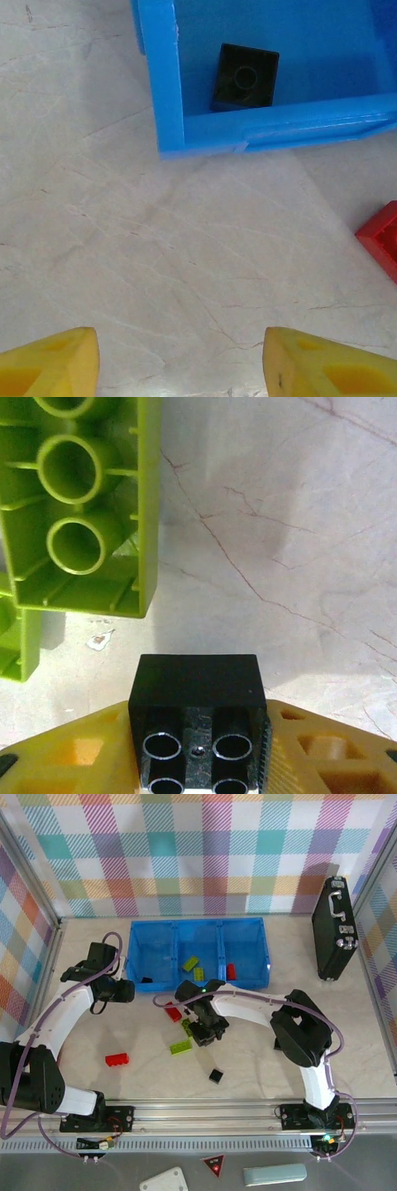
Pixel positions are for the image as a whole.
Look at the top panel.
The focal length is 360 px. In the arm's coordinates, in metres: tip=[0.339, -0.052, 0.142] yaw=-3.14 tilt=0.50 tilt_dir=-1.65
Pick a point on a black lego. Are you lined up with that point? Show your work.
Black lego: pixel (245, 77)
Going straight down, the gripper lands at: (171, 280)
Error right in the picture ≈ 0.041 m
Error up in the picture ≈ 0.112 m
Picture right, in the arm's axes = (cos(yaw), sin(yaw)) = (cos(-3.14), sin(-3.14)) = (-1.000, -0.002)
Picture up, in the arm's axes = (-sin(yaw), cos(yaw)) = (0.002, -1.000)
Move = error right · picture right + error up · picture up = 0.041 · (-1.000, -0.002) + 0.112 · (0.002, -1.000) = (-0.041, -0.112) m
New position = tip + move = (0.339, -0.052) + (-0.041, -0.112) = (0.298, -0.164) m
Length of the move = √((-0.041)² + (-0.112)²) = 0.119 m
Lined up (within 0.02 m)? 0.119 ≥ 0.02, so no
